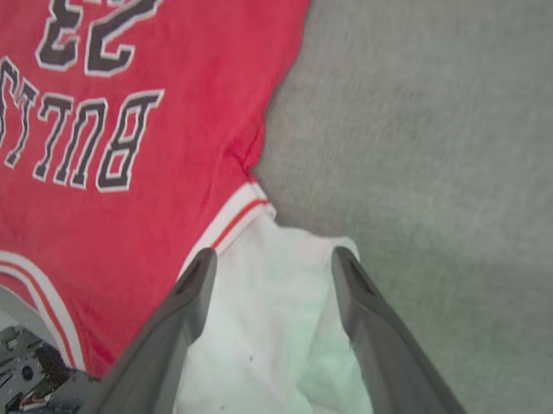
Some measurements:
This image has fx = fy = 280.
Query: Now find how far the spot at (x=91, y=334) is from the spot at (x=411, y=126). Report lengths in millimetres. Number only.
Result: 238
Query: Of the spot at (x=91, y=334) and the spot at (x=223, y=378), which lies nearer to the camera?
Result: spot at (x=223, y=378)
Query: Compute the depth of the spot at (x=109, y=99) in camera coordinates. Report lengths in millimetres. Number only.
Result: 194
Query: depth from camera for the spot at (x=142, y=25)
Report lengths in millimetres. Number only.
Result: 189
Query: Can you estimate how far the spot at (x=1, y=283) is from the spot at (x=142, y=25)? Report lengths in millimetres. Number only.
Result: 224
Query: In this image, which is closer: the spot at (x=411, y=126) or the spot at (x=1, y=283)?
Result: spot at (x=411, y=126)
Query: i need the depth for the spot at (x=144, y=210)
Report lengths in millimetres. Number only.
Result: 182
